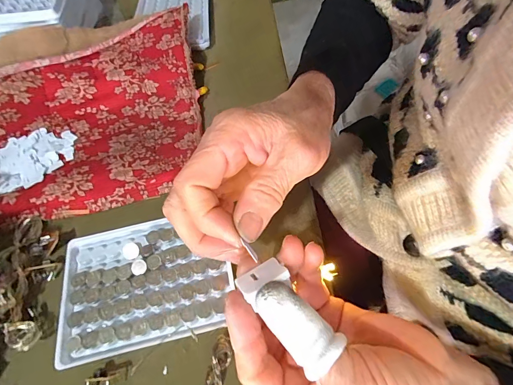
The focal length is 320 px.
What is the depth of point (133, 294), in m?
0.25
